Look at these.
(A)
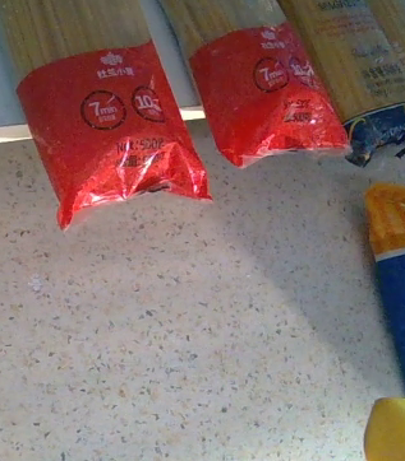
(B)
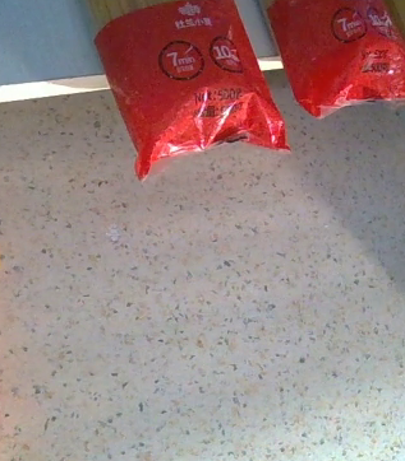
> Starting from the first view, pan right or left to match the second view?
left
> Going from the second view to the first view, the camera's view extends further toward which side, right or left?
right
